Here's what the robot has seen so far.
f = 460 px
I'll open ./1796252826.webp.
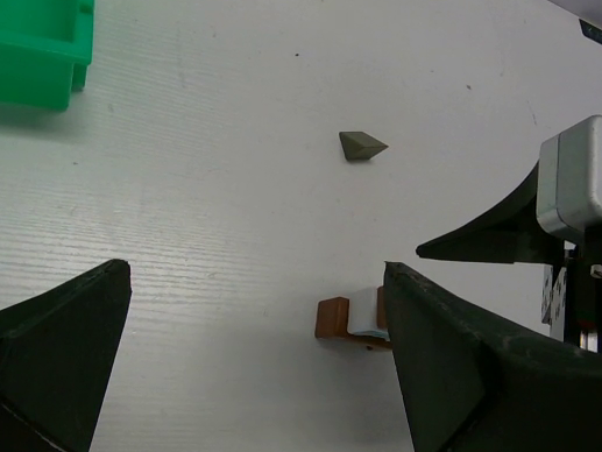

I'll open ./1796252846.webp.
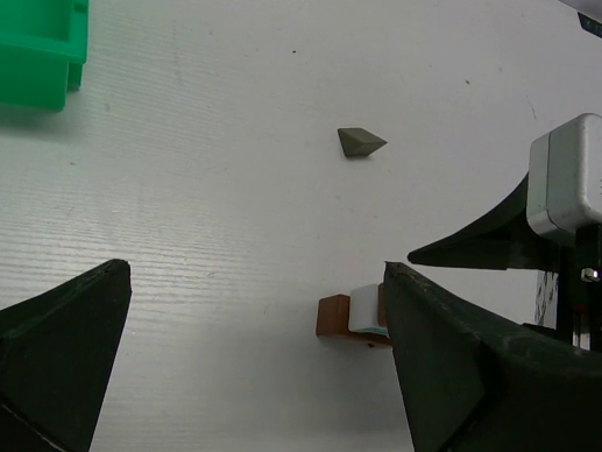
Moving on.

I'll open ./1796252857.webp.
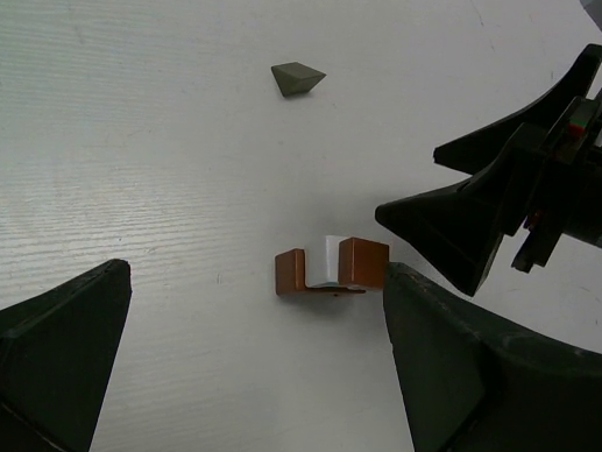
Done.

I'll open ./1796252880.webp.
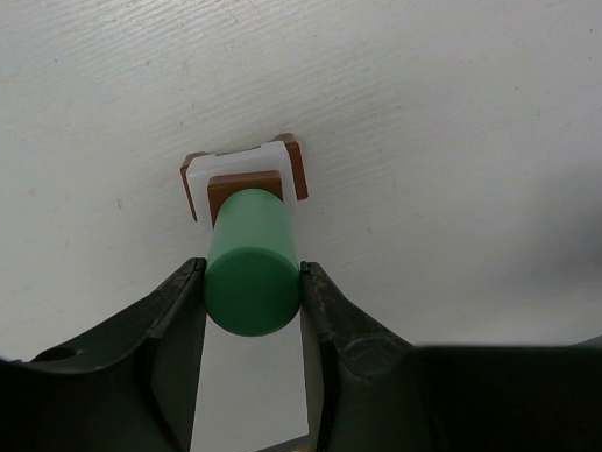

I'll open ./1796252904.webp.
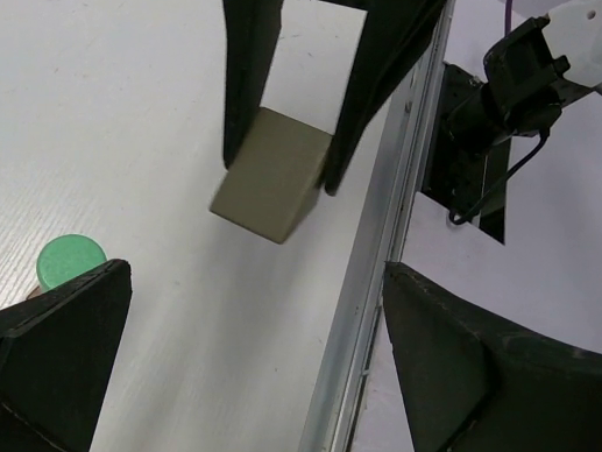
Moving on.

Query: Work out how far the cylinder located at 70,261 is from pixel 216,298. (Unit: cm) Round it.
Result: 17 centimeters
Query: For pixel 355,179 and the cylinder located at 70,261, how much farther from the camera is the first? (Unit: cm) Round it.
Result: 26 centimeters
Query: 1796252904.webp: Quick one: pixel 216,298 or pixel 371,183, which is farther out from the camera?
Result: Pixel 371,183
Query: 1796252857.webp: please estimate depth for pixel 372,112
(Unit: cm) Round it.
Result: 43 centimeters
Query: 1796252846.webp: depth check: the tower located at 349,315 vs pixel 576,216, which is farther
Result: The tower located at 349,315
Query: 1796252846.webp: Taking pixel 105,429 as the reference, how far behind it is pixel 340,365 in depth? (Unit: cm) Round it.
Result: 9 centimeters
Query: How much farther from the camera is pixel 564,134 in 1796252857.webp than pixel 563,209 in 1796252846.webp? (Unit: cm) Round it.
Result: 5 centimeters
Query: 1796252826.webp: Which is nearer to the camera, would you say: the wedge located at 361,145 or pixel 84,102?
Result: Pixel 84,102
